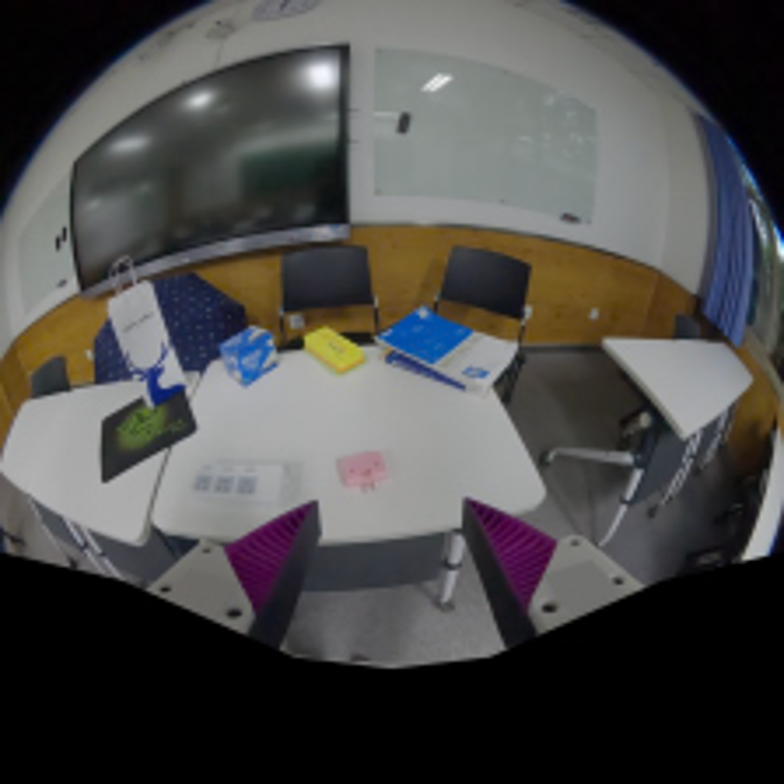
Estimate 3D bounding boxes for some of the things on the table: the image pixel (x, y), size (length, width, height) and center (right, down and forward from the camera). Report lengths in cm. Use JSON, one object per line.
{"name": "pink case", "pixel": [365, 467], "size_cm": [7.6, 5.9, 2.5], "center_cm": [-5.0, 13.5, 52.0]}

